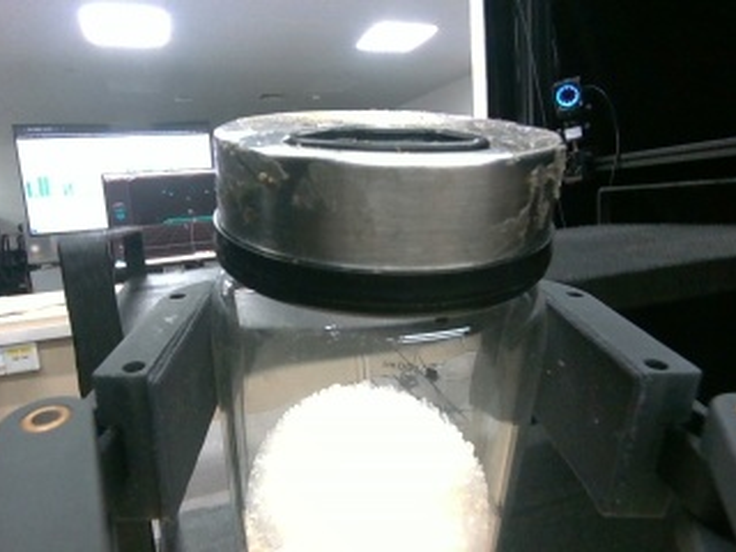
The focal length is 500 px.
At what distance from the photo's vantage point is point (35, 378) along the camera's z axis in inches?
48.73

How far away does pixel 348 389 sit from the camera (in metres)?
0.075

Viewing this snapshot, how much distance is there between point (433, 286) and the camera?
0.069 m

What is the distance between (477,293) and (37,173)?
146.34 inches

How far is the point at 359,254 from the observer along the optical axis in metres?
0.067

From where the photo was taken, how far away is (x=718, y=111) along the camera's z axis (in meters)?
1.054

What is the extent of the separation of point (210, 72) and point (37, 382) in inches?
121.87

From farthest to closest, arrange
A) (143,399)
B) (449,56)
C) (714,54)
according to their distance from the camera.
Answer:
(449,56) > (714,54) > (143,399)

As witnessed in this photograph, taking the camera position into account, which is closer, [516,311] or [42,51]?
[516,311]

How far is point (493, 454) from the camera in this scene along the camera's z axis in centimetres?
8.5

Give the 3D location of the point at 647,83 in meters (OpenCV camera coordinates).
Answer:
(0.620, -0.428, 1.155)

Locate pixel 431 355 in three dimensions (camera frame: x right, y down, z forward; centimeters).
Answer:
(0.9, 1.2, 7.4)

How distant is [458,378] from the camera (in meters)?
0.077

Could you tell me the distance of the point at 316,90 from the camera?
172.08 inches

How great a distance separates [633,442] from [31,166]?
12.284ft

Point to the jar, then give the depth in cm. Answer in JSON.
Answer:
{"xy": [385, 346], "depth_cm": 7.3}

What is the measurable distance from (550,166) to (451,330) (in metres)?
0.027

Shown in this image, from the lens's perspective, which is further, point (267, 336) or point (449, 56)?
point (449, 56)
